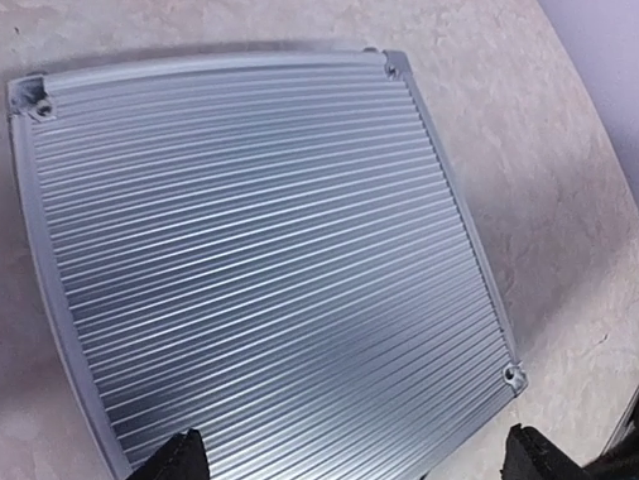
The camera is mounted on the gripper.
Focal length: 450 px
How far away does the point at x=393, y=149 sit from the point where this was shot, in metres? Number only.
0.212

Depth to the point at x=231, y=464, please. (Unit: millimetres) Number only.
139

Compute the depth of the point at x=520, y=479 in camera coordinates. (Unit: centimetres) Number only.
8.0

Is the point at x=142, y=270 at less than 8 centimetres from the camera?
no

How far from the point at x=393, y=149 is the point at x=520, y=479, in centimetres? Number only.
16.3

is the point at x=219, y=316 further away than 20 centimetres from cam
no

